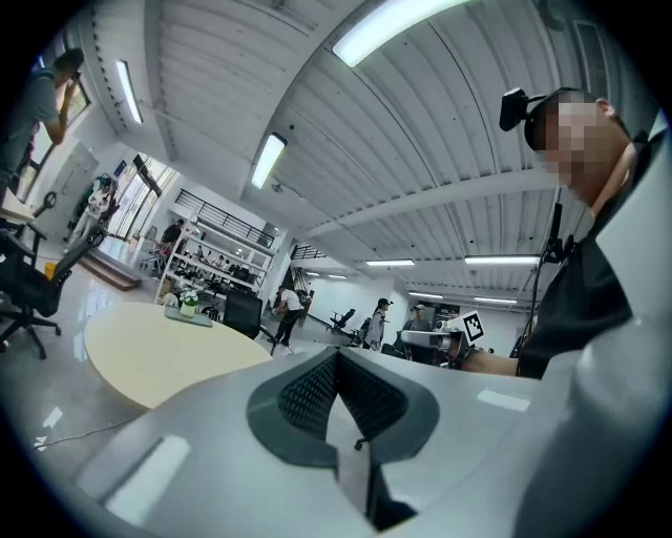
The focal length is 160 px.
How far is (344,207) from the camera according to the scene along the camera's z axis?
277.1 centimetres

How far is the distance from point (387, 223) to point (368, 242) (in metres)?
1.015

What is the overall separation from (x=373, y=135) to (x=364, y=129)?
104 mm

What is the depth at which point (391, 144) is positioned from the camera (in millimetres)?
1378

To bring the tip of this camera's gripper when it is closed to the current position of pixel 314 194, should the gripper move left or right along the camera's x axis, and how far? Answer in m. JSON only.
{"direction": "left", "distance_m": 0.385}

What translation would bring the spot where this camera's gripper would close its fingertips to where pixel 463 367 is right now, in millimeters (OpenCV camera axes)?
(234, 133, 112)

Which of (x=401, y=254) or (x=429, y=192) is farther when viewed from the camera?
(x=401, y=254)

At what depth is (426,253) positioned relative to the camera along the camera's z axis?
325.1 centimetres

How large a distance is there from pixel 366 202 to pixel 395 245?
141.5cm

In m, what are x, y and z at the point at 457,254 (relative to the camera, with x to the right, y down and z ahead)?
(2.514, -0.283, 2.800)

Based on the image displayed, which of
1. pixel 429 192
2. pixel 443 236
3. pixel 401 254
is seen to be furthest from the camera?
pixel 401 254

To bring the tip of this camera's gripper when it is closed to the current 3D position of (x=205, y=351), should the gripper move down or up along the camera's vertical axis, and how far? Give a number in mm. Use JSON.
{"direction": "down", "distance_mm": 370}

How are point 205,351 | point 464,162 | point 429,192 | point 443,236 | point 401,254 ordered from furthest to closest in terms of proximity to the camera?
point 401,254, point 443,236, point 429,192, point 464,162, point 205,351

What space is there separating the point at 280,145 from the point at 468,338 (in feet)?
6.560

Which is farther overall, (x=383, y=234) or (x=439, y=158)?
(x=383, y=234)

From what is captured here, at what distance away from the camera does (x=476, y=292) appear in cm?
376.8

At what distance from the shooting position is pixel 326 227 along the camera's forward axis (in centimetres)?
351.2

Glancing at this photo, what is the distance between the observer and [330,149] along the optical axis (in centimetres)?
168.7

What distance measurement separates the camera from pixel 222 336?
876mm

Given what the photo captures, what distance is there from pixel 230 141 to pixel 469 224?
3.869 metres

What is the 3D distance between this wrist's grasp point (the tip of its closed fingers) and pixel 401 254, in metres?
3.986

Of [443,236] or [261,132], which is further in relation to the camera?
[443,236]

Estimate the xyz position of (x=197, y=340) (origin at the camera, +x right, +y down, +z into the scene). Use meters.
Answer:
(-0.755, 0.399, 0.665)

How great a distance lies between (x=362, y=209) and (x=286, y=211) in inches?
77.10

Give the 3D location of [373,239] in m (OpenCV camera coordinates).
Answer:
(0.864, -0.673, 3.526)

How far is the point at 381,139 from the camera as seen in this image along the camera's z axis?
1.365 meters

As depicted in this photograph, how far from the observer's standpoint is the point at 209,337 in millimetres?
772
